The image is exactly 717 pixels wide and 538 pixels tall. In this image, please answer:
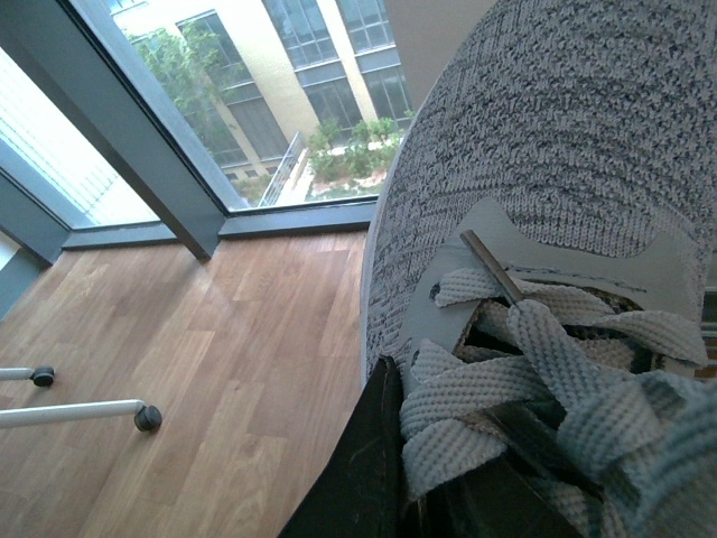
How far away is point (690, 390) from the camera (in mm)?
64

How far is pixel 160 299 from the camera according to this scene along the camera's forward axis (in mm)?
1325

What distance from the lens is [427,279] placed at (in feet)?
0.311

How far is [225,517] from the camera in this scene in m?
0.798

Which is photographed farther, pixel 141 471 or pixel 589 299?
pixel 141 471

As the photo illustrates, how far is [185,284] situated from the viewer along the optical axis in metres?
1.334

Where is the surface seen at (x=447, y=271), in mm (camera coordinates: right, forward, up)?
(18, 90, 1)

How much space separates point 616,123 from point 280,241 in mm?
1241

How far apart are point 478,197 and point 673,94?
47 mm

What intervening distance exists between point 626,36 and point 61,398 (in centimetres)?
142.3

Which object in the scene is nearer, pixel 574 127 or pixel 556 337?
pixel 556 337

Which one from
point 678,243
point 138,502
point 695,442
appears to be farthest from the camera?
point 138,502

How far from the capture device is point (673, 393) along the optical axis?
2.56 inches

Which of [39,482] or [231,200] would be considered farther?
[231,200]

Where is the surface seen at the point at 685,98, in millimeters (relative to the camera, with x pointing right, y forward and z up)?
(71, 96, 39)

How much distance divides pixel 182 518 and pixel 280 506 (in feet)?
0.680

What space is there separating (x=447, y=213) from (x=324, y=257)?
1089 millimetres

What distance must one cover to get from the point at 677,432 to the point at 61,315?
1.745 metres

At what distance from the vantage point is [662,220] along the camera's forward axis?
0.293 ft

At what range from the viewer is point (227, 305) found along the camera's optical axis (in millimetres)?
1191

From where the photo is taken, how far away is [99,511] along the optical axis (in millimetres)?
902

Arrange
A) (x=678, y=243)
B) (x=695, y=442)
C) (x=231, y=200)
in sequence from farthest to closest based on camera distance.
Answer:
(x=231, y=200) → (x=678, y=243) → (x=695, y=442)

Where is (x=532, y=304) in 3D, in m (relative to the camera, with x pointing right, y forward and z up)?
(0.027, 0.070, -0.004)
